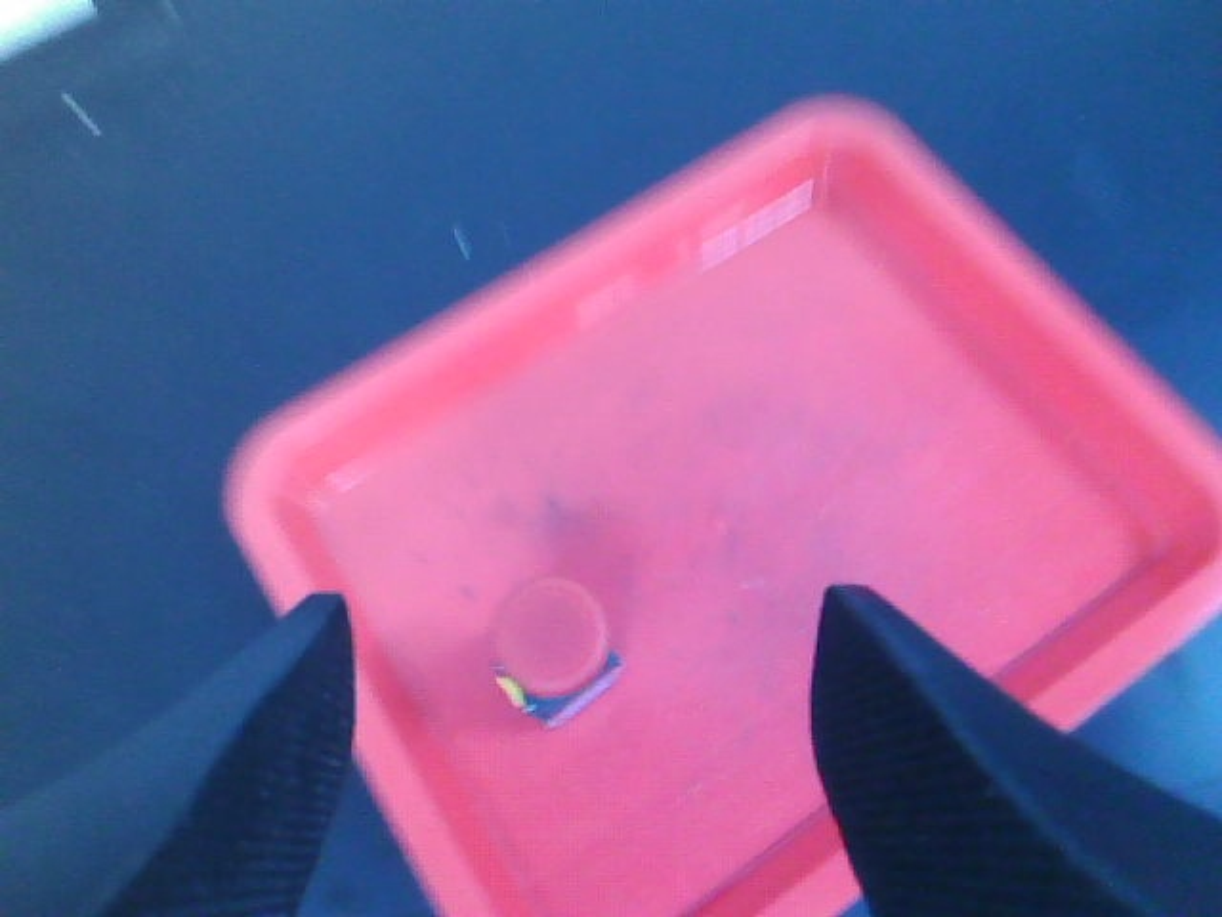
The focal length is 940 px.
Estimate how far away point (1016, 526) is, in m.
0.389
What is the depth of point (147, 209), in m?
0.483
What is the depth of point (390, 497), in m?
0.408
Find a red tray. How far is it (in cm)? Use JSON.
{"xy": [795, 377], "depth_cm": 42.2}
